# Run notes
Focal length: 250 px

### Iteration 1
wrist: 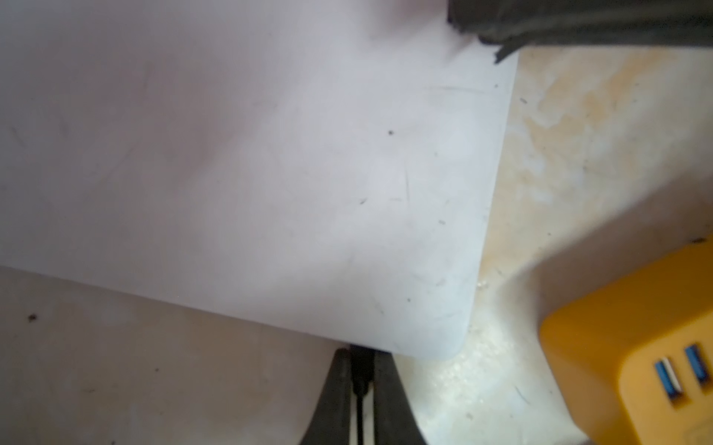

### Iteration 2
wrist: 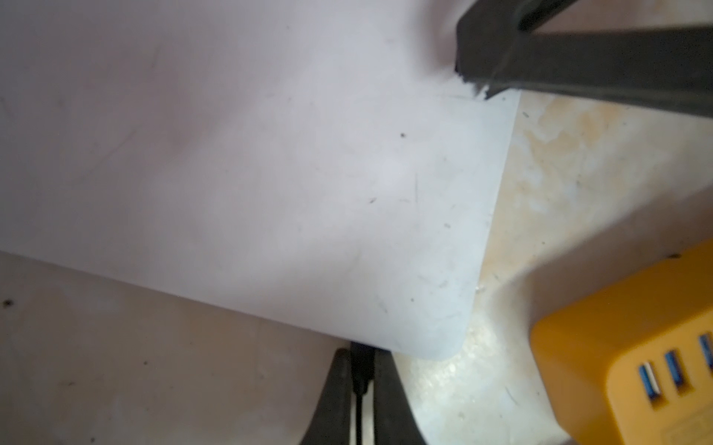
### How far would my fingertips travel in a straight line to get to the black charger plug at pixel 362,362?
0.005 m

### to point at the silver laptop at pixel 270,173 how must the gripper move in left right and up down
0.030 m left; 0.063 m up

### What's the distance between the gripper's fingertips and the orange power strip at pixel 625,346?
0.086 m

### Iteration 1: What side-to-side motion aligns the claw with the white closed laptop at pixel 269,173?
0.030 m left

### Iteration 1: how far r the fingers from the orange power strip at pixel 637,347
0.085 m

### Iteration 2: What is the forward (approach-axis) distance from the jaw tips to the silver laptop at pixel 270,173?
0.019 m

